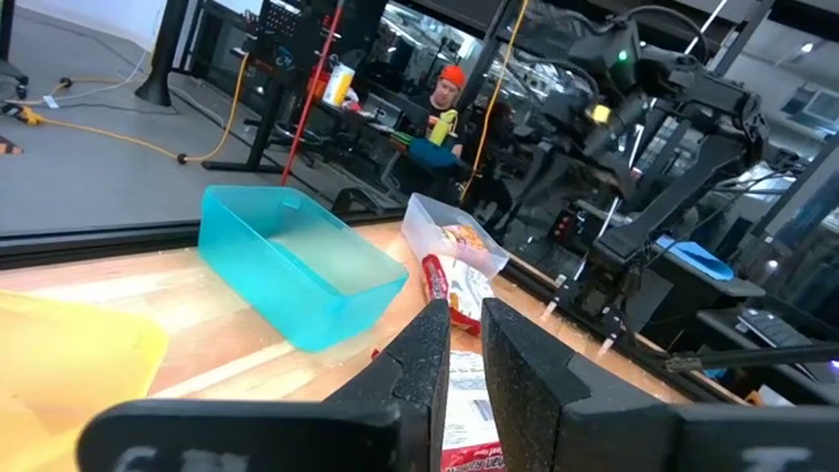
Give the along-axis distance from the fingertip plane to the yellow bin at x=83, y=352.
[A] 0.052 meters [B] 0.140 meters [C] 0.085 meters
[C] 0.085 meters
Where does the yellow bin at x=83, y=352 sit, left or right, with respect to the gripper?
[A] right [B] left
[B] left
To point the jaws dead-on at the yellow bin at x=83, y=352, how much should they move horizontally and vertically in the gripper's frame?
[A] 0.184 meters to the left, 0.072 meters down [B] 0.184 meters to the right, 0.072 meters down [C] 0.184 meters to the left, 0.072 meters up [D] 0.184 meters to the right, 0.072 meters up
[A] 0.184 meters to the left, 0.072 meters down
